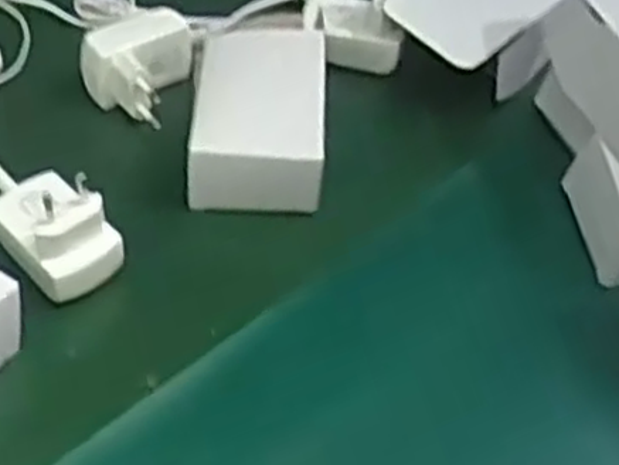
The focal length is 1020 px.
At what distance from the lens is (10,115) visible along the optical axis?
564mm

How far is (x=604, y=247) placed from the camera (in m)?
0.50

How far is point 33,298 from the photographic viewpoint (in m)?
0.46

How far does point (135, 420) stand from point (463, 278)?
167 millimetres

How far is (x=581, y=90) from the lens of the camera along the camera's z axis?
51.8cm

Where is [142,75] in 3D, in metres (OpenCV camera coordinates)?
(-0.089, -0.083, 0.534)

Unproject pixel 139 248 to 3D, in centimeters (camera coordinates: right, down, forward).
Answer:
(-8.4, 0.8, 49.8)

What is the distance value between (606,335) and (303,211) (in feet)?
0.50

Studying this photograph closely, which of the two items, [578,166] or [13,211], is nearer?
[13,211]

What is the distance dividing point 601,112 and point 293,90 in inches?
5.83

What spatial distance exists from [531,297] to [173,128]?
20.0 centimetres

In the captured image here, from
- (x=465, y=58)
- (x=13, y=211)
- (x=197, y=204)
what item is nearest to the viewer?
(x=13, y=211)

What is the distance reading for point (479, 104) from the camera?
1.948 ft

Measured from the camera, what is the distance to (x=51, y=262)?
450 millimetres

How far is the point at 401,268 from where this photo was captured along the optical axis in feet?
1.65

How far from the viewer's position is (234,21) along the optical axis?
60.2 centimetres

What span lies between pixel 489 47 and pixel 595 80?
0.08 m

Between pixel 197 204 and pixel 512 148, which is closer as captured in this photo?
pixel 197 204

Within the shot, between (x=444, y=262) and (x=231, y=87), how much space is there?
0.450 ft

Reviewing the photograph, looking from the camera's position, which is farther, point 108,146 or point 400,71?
point 400,71

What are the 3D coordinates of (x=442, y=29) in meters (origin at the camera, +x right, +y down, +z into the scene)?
(0.075, -0.116, 0.587)

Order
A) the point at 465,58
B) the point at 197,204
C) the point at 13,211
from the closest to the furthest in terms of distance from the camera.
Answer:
the point at 13,211, the point at 197,204, the point at 465,58

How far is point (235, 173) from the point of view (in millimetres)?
501
